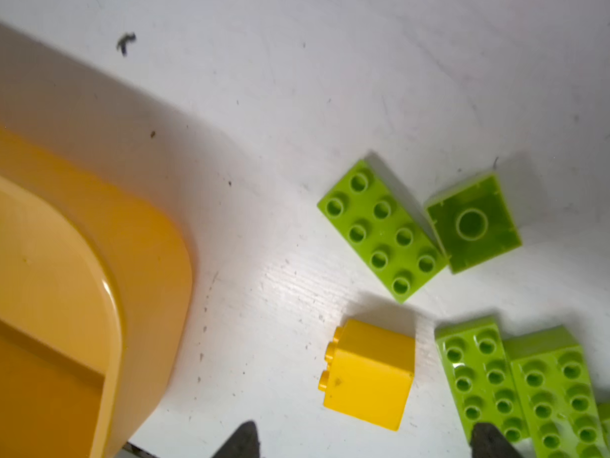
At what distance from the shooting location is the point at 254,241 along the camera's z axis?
193 mm

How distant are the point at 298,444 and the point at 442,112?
20.0 centimetres

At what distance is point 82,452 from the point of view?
20.3 cm

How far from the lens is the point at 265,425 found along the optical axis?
8.44 inches

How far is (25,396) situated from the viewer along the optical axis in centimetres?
23.0

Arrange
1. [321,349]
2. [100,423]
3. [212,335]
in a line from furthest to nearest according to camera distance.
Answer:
[212,335] > [321,349] > [100,423]

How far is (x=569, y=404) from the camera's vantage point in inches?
5.26

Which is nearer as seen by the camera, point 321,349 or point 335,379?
point 335,379

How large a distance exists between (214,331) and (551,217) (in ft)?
0.640

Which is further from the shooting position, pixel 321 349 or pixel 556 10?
pixel 321 349

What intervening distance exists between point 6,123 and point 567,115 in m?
0.302

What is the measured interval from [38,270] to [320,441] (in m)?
0.206

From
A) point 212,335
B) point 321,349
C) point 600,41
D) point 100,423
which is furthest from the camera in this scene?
point 212,335

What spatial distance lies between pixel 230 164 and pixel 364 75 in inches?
3.21

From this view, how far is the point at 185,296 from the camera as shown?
19.7 cm

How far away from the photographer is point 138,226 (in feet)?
0.581

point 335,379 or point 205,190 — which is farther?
point 205,190

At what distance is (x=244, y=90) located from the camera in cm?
18.0

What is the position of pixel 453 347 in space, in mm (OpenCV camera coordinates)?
(74, 55, 154)

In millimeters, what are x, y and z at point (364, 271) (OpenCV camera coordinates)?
(33, 22, 177)

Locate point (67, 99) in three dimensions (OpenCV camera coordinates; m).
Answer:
(-0.128, -0.066, 0.212)

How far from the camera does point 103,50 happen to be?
0.200 metres

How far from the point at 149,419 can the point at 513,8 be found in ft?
1.002
